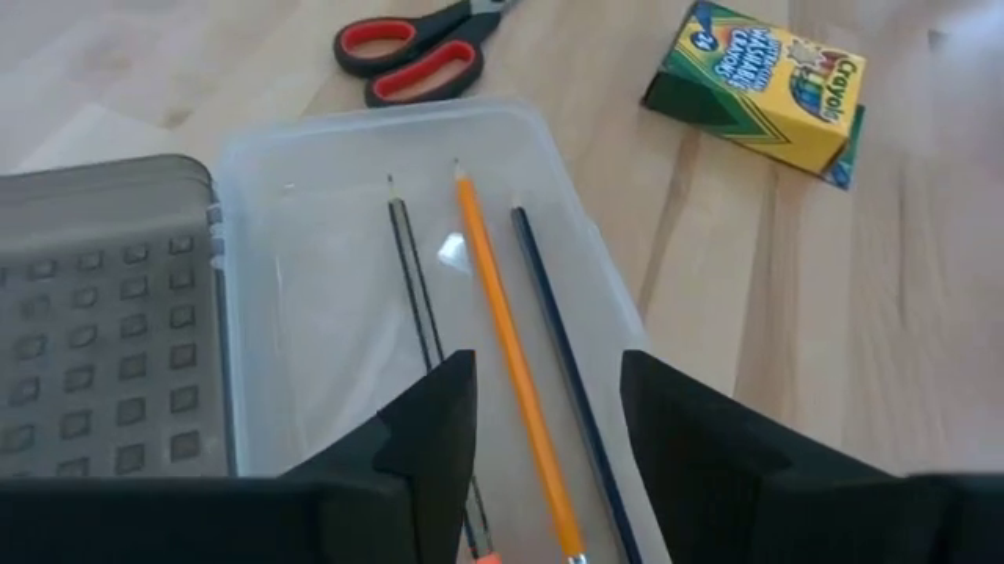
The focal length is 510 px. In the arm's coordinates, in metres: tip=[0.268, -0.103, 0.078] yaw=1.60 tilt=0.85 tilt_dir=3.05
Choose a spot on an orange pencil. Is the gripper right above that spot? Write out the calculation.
Orange pencil: pixel (479, 243)
Going straight down, the gripper lands at: (501, 450)
Offset right in the picture ≈ -0.012 m
Offset up in the picture ≈ 0.083 m
Picture right, in the arm's axes = (cos(yaw), sin(yaw)) = (cos(1.60), sin(1.60)) = (-0.029, 1.000)
Picture up, in the arm's axes = (-sin(yaw), cos(yaw)) = (-1.000, -0.029)
Move = offset right × picture right + offset up × picture up = -0.012 × (-0.029, 1.000) + 0.083 × (-1.000, -0.029) = (-0.083, -0.014) m
Target = tip + move = (0.268, -0.103) + (-0.083, -0.014) = (0.185, -0.117) m
Distance to move = √((-0.083)² + (-0.014)²) = 0.084 m
Lined up (within 0.02 m)? 0.084 ≥ 0.02, so no
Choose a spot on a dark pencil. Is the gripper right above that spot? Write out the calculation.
Dark pencil: pixel (521, 221)
Going straight down, the gripper lands at: (501, 450)
Offset right in the picture ≈ 0.008 m
Offset up in the picture ≈ 0.100 m
Picture right, in the arm's axes = (cos(yaw), sin(yaw)) = (cos(1.60), sin(1.60)) = (-0.029, 1.000)
Picture up, in the arm's axes = (-sin(yaw), cos(yaw)) = (-1.000, -0.029)
Move = offset right × picture right + offset up × picture up = 0.008 × (-0.029, 1.000) + 0.100 × (-1.000, -0.029) = (-0.100, 0.005) m
Target = tip + move = (0.268, -0.103) + (-0.100, 0.005) = (0.168, -0.098) m
Distance to move = √((-0.100)² + 0.005²) = 0.100 m
Lined up (within 0.02 m)? 0.100 ≥ 0.02, so no
